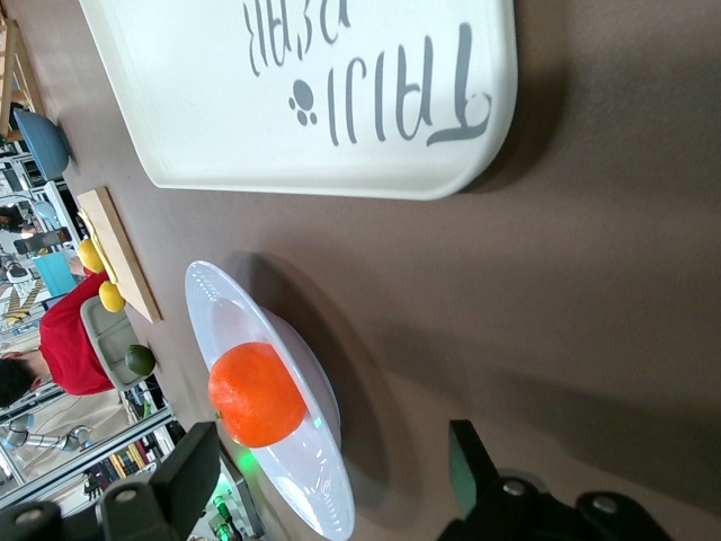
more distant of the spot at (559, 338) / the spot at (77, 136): the spot at (77, 136)
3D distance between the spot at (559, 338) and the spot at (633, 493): 5.5 centimetres
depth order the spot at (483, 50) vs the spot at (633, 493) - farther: the spot at (633, 493)
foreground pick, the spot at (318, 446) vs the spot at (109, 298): the spot at (318, 446)
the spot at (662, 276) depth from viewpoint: 10.7 centimetres
